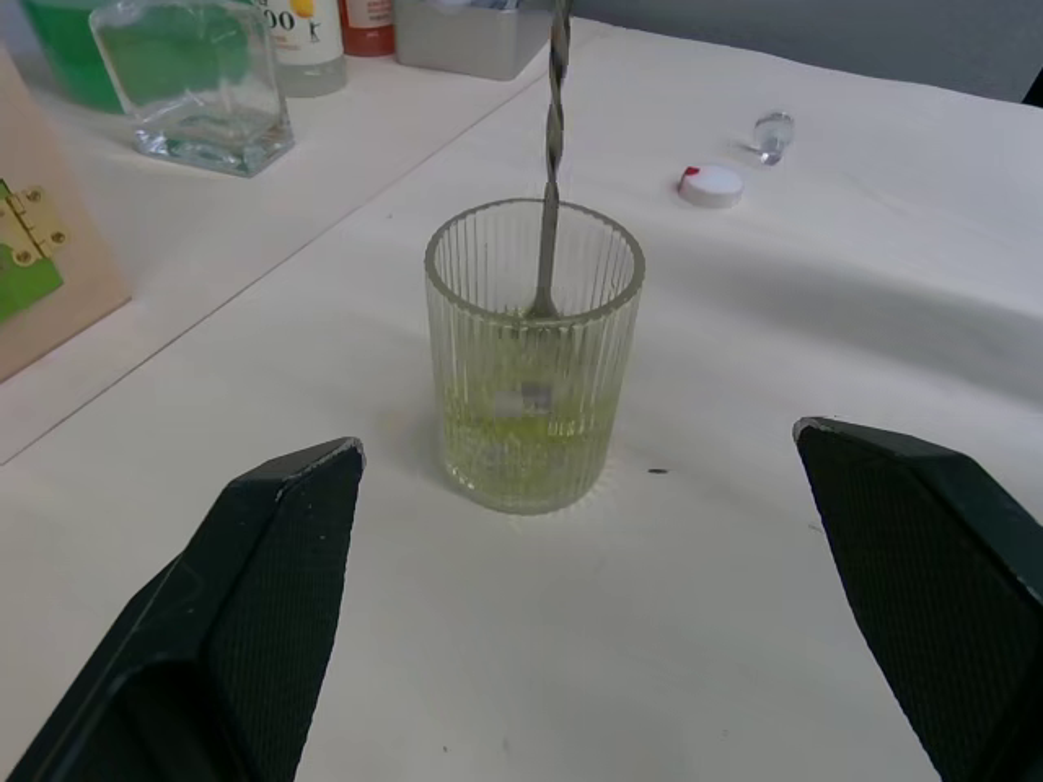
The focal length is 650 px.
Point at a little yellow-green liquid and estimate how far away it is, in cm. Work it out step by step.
Position in the image: (525, 435)
Endpoints: (445, 440), (603, 452)
Span in the image = sqrt((603 - 445)^2 + (452 - 440)^2) = 158 px
Real span: about 5.9 cm
Distance = focal length * real span / span in the image = 650 * 5.9 / 158 = 24.3 cm
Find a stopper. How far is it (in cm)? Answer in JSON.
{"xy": [771, 129], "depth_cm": 44.1}
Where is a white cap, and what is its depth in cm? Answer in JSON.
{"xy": [709, 183], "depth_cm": 40.2}
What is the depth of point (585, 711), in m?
0.191
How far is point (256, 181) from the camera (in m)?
0.408
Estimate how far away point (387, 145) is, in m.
0.446
